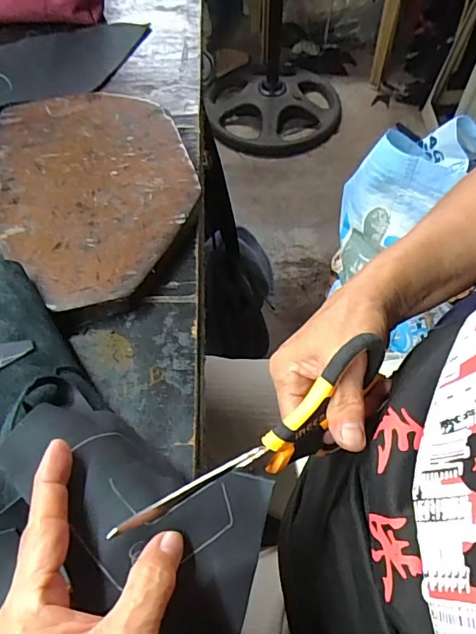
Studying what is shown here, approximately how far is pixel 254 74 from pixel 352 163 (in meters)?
0.52

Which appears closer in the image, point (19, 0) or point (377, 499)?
point (377, 499)

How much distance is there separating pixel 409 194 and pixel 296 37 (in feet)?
5.31

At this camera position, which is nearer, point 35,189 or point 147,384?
point 147,384

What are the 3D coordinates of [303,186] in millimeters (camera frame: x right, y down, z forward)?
(202, -388, 1576)

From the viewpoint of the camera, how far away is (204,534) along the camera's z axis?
24.1 centimetres

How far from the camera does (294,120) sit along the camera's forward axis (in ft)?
5.60

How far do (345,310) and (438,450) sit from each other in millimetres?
109

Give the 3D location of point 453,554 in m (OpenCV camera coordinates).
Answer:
(0.091, 0.101, 0.193)

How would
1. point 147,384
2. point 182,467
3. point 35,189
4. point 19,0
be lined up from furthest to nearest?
1. point 19,0
2. point 35,189
3. point 147,384
4. point 182,467

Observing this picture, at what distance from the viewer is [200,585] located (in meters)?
0.23

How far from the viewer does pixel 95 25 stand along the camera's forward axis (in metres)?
0.67

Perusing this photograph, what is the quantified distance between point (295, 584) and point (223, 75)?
1.82 meters

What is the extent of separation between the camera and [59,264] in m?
0.40

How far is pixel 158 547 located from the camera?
0.733 ft

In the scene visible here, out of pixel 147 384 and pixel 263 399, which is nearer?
pixel 147 384

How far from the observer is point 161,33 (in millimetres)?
653

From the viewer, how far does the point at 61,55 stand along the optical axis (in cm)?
62.6

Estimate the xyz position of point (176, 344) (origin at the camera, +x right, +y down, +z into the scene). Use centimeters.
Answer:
(-4.8, 2.4, 37.5)

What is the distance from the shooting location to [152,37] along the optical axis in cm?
64.5

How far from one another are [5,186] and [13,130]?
0.261 feet

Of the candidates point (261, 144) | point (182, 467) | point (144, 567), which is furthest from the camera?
point (261, 144)

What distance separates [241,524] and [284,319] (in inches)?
41.94
